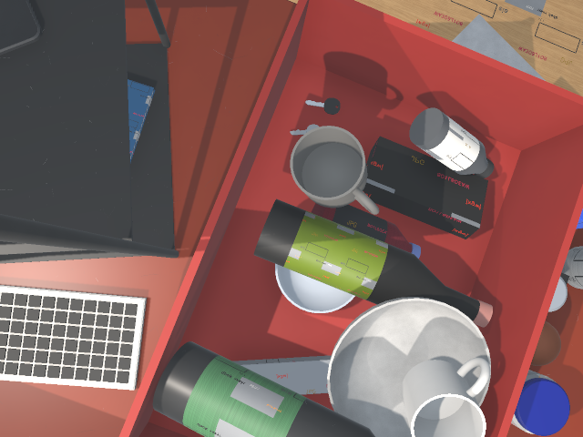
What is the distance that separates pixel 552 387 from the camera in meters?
0.74

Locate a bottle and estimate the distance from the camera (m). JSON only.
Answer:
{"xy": [450, 144], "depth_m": 0.767}

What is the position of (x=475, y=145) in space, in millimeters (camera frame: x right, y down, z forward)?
(257, -102, 796)

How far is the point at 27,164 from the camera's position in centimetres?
54.0

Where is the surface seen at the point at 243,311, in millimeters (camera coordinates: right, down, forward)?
(-70, 137, 846)

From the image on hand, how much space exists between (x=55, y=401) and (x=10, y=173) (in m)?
0.42

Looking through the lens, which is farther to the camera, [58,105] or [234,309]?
[234,309]

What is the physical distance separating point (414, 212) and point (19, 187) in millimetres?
519

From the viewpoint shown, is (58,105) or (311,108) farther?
(311,108)

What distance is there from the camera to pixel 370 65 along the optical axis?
2.637 ft

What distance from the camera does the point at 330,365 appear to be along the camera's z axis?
0.66 meters

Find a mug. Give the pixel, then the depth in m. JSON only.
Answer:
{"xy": [444, 410], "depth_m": 0.698}

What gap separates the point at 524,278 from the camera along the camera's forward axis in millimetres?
723

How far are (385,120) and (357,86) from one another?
0.07 meters

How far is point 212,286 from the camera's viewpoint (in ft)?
2.77

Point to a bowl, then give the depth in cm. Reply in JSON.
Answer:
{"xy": [393, 354], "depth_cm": 72.3}

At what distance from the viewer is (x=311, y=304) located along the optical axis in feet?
2.72

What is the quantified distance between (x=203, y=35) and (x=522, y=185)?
1.737 feet

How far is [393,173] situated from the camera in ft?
2.69
